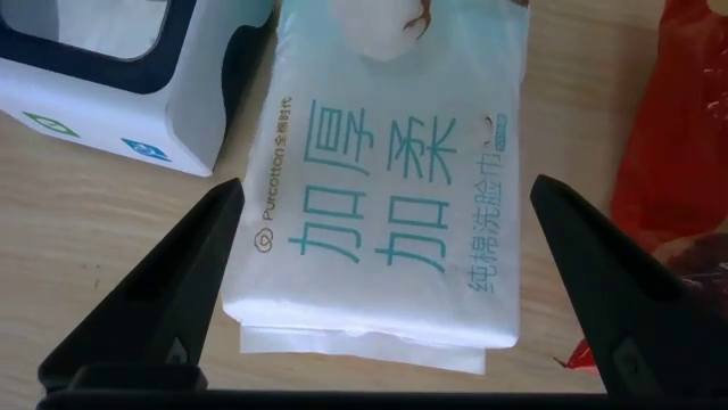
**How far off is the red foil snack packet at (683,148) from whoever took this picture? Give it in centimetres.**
16

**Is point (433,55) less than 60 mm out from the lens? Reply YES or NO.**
NO

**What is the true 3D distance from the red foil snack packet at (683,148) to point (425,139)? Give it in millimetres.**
122

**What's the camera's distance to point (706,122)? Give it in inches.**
6

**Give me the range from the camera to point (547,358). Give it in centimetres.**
18

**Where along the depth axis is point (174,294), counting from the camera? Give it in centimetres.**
8

